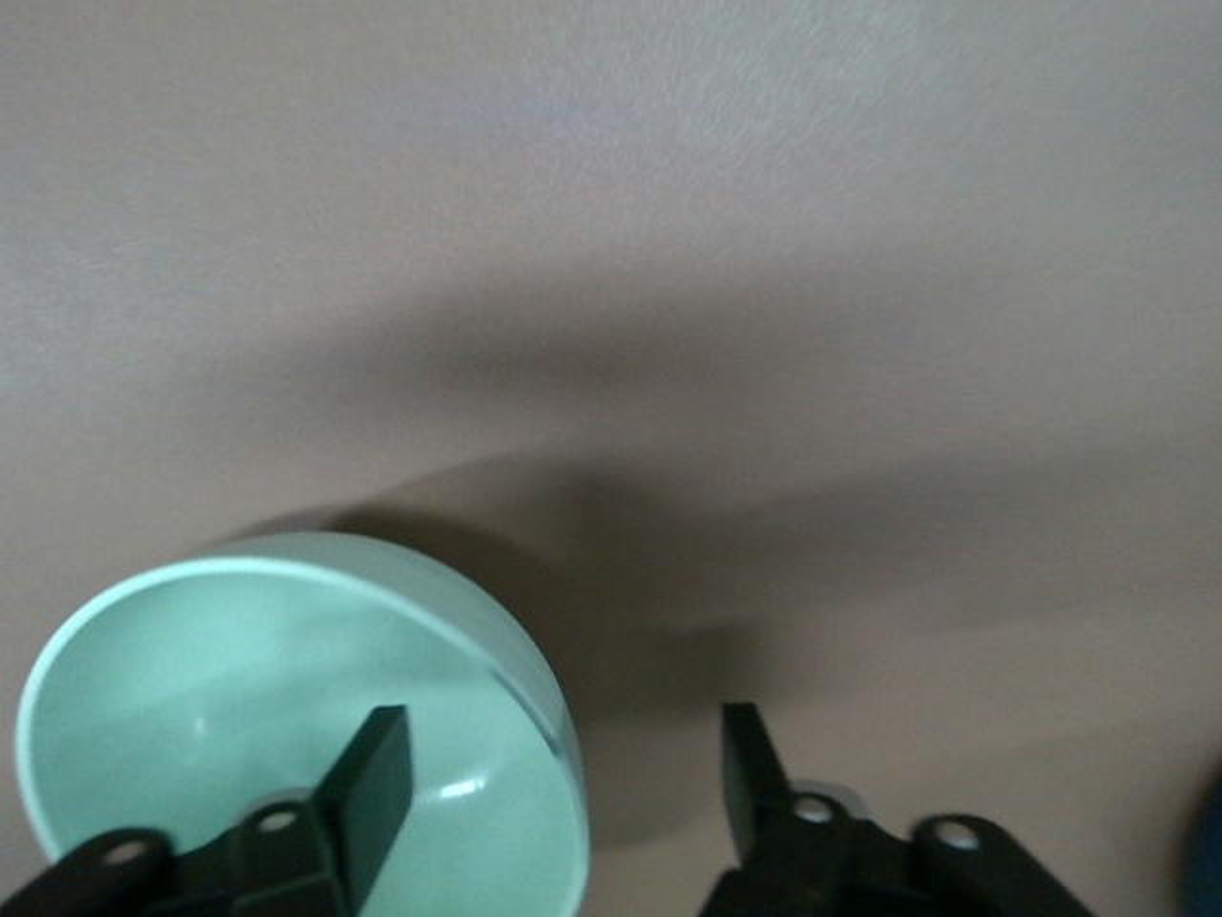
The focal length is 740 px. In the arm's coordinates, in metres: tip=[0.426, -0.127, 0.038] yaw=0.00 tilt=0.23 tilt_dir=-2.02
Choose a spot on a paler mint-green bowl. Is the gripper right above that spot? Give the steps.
Paler mint-green bowl: at (205, 688)
Where the gripper would land: (567, 730)
Offset right in the picture ~ -0.109 m
Offset up in the picture ~ -0.018 m, after correcting for the viewing angle (in raw pixels, the point is above the landing spot)
Picture right, in the arm's axes = (cos(yaw), sin(yaw)) = (cos(0.00), sin(0.00)) = (1.000, 0.000)
Picture up, in the arm's axes = (-sin(yaw), cos(yaw)) = (0.000, 1.000)
Move = offset right * picture right + offset up * picture up = -0.109 * (1.000, 0.000) + (-0.018) * (0.000, 1.000) = (-0.109, -0.018) m
Goal = tip + move = (0.426, -0.127) + (-0.109, -0.018) = (0.317, -0.145) m
Length of the move = sqrt((-0.109)**2 + (-0.018)**2) = 0.110 m
Lined up (within 0.02 m)? 0.110 >= 0.02, so no
